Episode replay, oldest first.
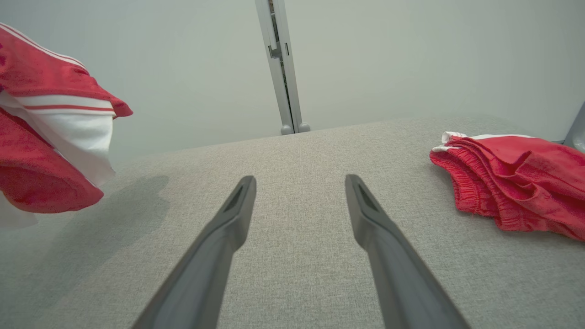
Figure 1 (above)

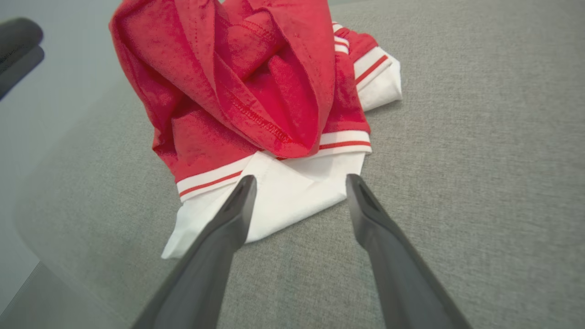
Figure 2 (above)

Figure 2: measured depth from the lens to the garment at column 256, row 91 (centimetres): 17
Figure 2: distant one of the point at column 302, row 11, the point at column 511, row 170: point at column 302, row 11
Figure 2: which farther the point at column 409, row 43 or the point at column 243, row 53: point at column 409, row 43
